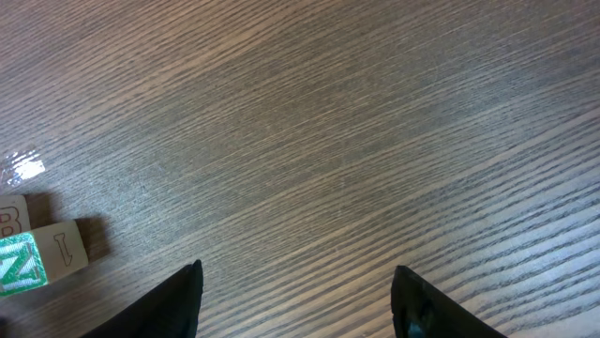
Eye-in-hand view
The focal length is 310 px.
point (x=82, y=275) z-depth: 18.8 cm
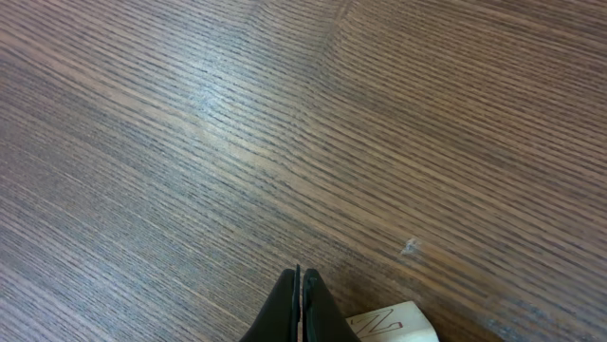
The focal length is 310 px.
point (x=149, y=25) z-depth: 14.6 cm
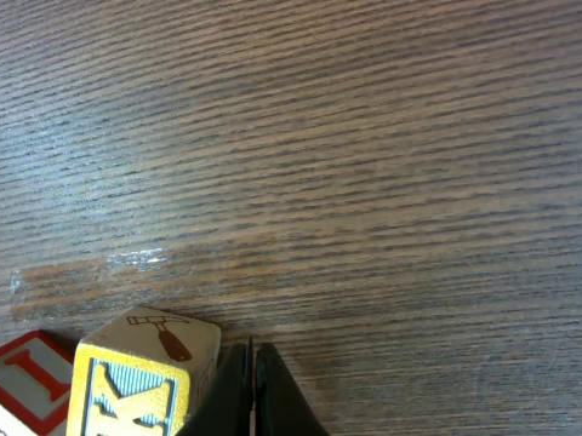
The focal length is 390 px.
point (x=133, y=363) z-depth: 8.9 cm
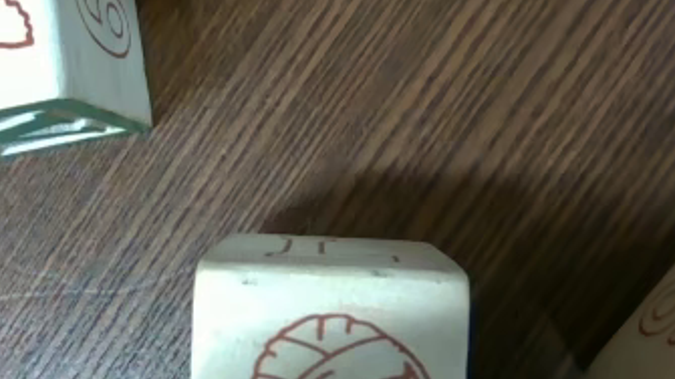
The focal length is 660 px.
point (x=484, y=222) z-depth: 10.2 cm
